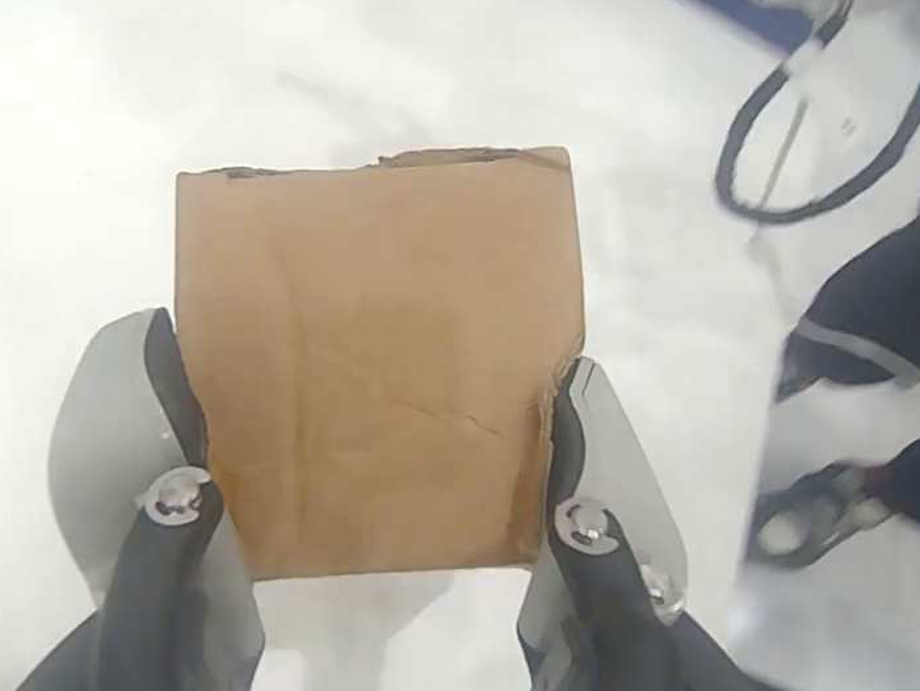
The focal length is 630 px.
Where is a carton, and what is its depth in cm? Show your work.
Position in the image: (379, 313)
Edge pixels: (370, 165), (394, 572)
Span in the image = √((394 - 370)² + (572 - 165)²) = 408 px
Physical span ≈ 8.1 cm
Depth = focal length × physical span / span in the image = 630 × 8.1 / 408 = 12.5 cm
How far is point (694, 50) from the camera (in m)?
0.44
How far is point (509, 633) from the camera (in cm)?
23.0
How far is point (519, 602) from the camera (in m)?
0.24
